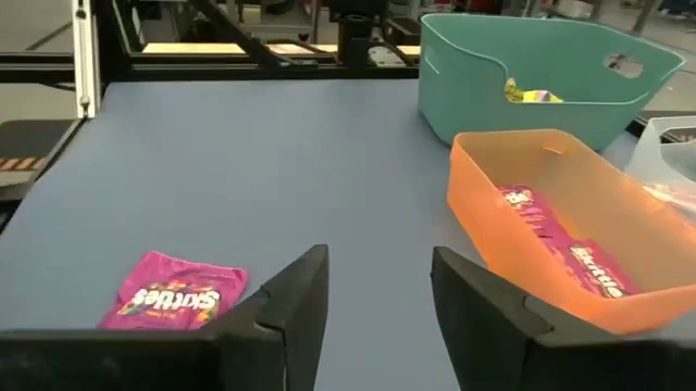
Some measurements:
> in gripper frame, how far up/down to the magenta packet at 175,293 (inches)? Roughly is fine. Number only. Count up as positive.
-4
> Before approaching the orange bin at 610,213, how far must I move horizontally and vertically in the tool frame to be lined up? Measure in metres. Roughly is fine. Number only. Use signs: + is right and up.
(0.21, -0.06)
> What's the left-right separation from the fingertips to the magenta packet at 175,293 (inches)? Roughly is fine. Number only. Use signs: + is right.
-5
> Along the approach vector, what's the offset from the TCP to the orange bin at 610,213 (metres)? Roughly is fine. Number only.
0.18
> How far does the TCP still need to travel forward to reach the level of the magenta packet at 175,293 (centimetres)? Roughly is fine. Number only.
10
